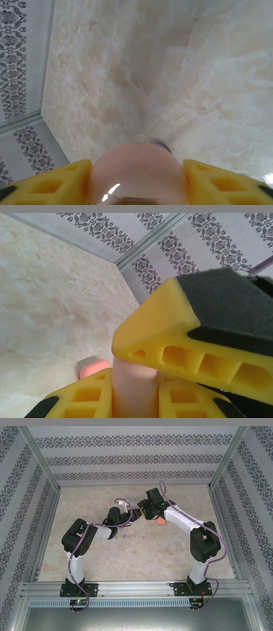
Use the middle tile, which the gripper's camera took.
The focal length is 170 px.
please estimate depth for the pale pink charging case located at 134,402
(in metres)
Roughly 0.065 m

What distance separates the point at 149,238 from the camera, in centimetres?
Roughly 65.8 cm

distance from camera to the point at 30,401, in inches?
Roughly 6.9 in

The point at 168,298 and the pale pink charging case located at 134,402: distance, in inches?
Roughly 1.6 in

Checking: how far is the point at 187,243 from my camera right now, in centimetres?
Roughly 62.7 cm

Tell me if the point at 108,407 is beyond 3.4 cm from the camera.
Yes

